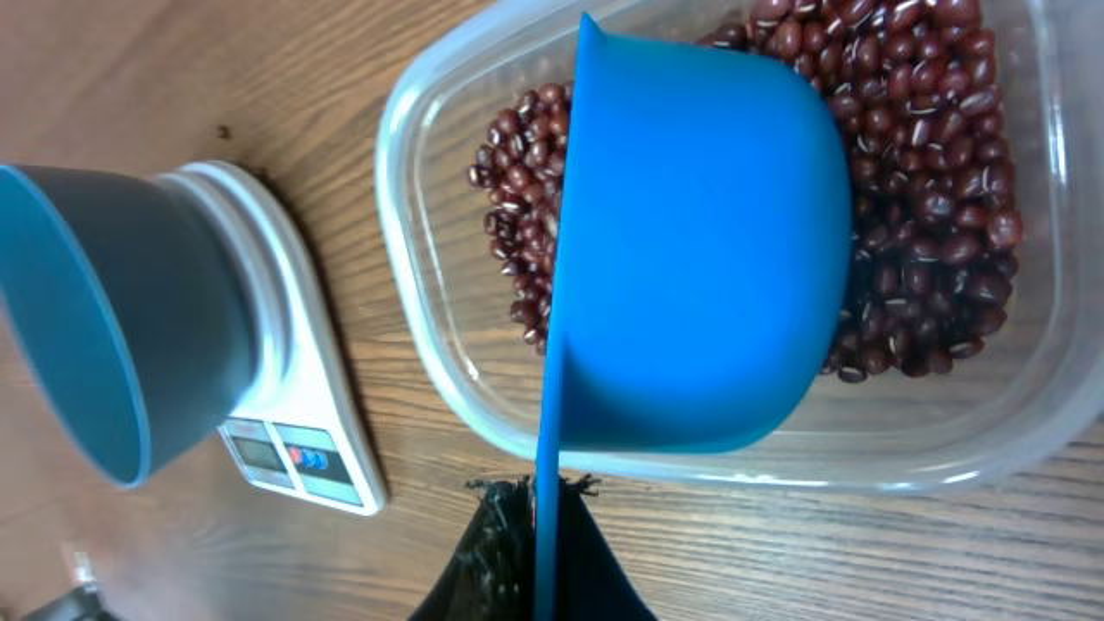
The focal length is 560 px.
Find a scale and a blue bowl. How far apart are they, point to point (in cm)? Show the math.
Scale: pixel (294, 432), depth ≈ 33.9 cm
Blue bowl: pixel (125, 299), depth ≈ 22.8 cm
Offset in the image plane ≈ 8.1 cm
Depth offset = 33.9 - 22.8 = 11.1 cm
Distance = sqrt(offset in the image plane^2 + depth offset^2) = sqrt(8.1^2 + 11.1^2) = 13.7 cm
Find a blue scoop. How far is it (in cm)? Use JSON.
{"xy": [702, 250], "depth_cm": 9.9}
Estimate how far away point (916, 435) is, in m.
0.168
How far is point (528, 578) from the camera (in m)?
0.064
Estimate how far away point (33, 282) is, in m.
0.319
